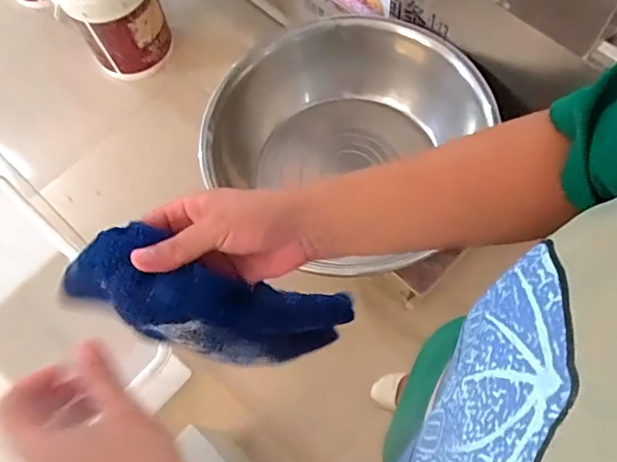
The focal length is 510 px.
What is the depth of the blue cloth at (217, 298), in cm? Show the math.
Endpoints: (79, 254), (333, 342)
Actual size ≈ 21.8 cm
Size in pixels = sqrt((333 - 79)^2 + (342 - 254)^2) = 269 px
Distance = focal length * actual size / size in pixels = 510 * 21.8 / 269 = 41.3 cm
